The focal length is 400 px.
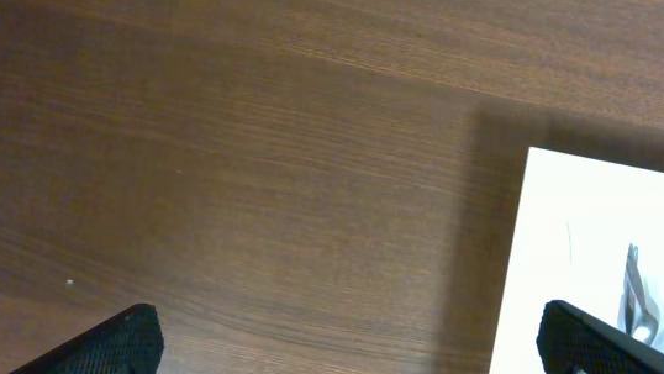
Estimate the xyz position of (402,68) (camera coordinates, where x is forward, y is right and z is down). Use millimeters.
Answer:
(383, 69, -115)

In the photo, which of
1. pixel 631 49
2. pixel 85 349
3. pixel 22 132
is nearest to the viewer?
pixel 85 349

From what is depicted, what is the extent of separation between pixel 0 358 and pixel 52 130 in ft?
0.721

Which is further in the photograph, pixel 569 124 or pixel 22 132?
pixel 22 132

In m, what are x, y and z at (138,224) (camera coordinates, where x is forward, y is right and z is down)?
(0.391, -0.183, 0.035)

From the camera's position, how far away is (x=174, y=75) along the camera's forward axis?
394mm

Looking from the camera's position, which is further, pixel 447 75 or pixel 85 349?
pixel 447 75

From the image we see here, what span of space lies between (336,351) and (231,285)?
0.116m

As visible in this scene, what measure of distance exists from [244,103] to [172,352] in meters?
0.245

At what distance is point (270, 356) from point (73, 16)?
0.381m

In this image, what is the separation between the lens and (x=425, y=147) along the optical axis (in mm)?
379

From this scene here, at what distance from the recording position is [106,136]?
0.395 meters

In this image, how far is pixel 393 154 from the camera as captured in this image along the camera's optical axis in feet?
1.248

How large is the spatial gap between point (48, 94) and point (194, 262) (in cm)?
21.7

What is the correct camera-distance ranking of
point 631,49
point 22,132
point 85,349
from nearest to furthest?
point 85,349
point 631,49
point 22,132

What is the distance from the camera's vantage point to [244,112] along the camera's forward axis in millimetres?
389

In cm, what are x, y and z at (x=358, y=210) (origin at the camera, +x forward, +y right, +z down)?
(38.0, 2.6, 2.2)

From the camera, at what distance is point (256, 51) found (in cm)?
39.1

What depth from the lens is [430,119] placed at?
0.380 m

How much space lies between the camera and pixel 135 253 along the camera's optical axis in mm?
390

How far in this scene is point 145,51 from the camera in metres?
0.397

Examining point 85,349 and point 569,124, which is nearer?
point 85,349

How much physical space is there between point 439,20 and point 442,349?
0.316 m
